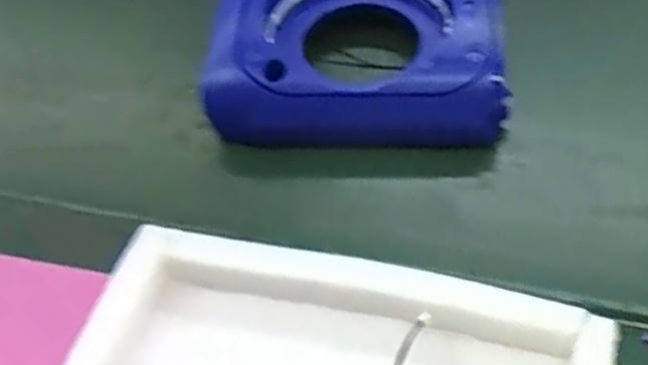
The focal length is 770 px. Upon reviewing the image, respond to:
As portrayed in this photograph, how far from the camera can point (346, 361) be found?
50.7 cm

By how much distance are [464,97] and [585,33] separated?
0.482m

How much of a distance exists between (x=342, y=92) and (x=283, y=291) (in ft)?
0.565

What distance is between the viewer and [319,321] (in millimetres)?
507

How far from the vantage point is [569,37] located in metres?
0.972

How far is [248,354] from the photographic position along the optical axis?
19.50 inches

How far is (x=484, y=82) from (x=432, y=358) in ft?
0.709

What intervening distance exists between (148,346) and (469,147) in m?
0.274

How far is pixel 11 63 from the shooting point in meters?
0.810

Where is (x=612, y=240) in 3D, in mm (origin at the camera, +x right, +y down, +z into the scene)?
(197, 39, 514)

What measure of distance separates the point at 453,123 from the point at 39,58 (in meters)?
0.459

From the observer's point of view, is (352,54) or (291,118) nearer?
(291,118)

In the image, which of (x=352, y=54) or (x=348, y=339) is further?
(x=352, y=54)

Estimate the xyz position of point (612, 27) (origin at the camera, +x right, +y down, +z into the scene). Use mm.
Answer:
(362, -194, 957)

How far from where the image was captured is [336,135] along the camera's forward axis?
59.1 centimetres

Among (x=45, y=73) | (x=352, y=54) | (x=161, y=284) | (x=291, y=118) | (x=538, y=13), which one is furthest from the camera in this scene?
(x=538, y=13)

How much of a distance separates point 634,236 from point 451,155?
14.9 cm

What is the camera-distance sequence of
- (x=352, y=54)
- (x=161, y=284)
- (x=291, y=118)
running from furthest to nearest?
(x=352, y=54), (x=291, y=118), (x=161, y=284)

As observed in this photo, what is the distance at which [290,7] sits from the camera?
25.47 inches

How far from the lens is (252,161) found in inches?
23.86

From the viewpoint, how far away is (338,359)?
0.507m

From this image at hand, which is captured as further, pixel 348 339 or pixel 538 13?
pixel 538 13

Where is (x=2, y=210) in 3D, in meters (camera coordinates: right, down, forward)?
(-0.230, 0.021, 0.579)
